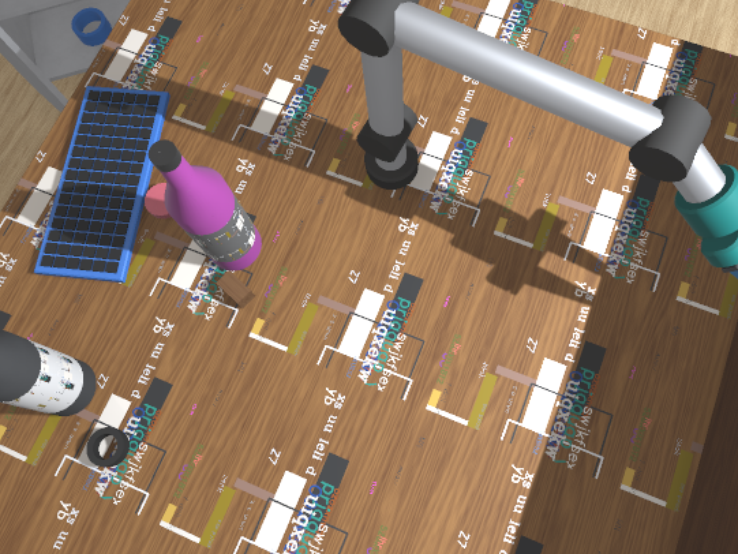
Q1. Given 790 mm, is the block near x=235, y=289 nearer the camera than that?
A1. No

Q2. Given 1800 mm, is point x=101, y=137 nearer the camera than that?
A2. Yes

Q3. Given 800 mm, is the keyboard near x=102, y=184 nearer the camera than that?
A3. No

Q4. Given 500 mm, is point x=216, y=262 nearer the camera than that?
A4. No

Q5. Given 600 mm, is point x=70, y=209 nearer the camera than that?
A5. No

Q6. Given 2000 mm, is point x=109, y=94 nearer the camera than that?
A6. Yes

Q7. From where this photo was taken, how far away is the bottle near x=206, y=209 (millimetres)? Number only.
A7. 874

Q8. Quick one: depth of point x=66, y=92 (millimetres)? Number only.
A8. 2184

